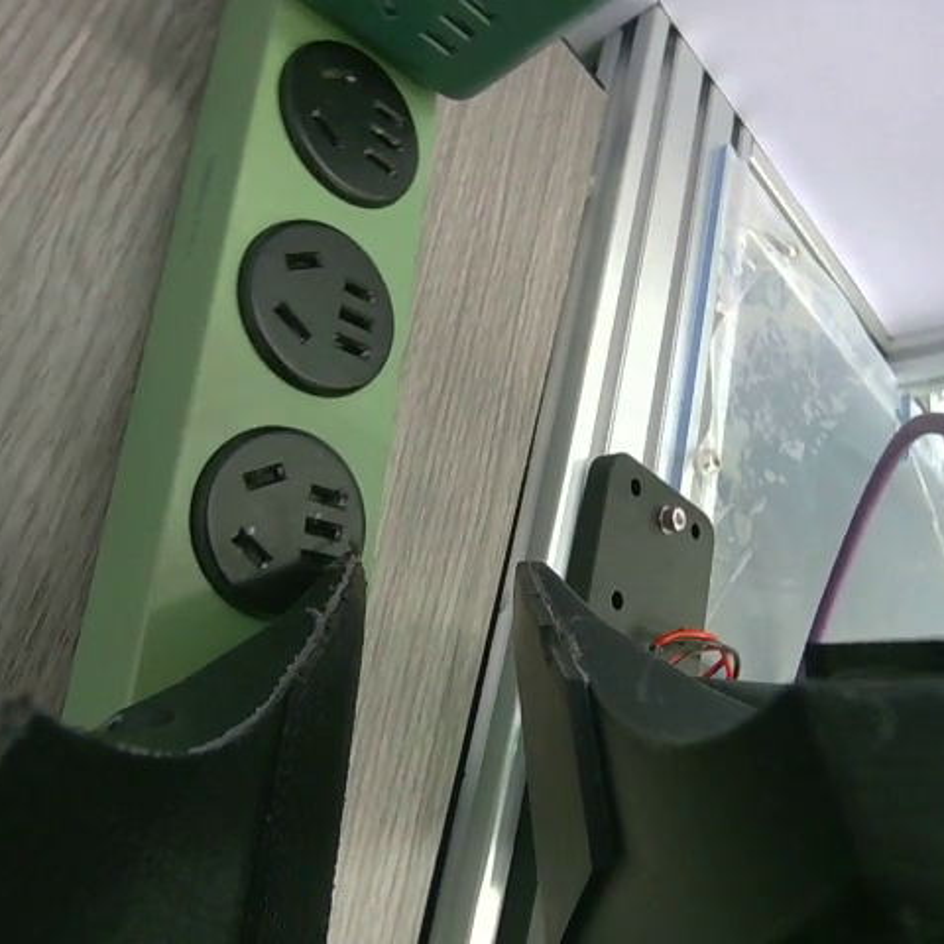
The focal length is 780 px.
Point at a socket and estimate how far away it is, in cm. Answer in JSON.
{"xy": [276, 500], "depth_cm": 14.3}
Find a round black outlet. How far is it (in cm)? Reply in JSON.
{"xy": [347, 113], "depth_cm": 16.6}
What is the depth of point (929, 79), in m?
0.34
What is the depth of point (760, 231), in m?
0.37
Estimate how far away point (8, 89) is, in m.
0.15
